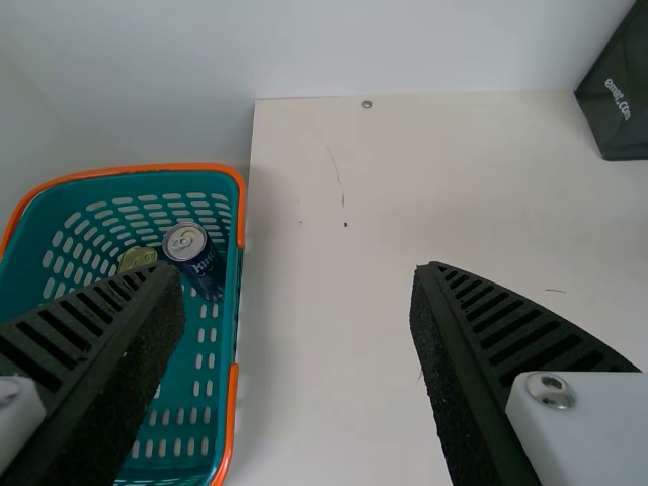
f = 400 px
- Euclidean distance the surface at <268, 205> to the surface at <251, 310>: 0.14 meters
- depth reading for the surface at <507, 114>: 0.58 meters
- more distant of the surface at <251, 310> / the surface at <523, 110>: The surface at <523, 110>
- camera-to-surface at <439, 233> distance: 0.50 meters
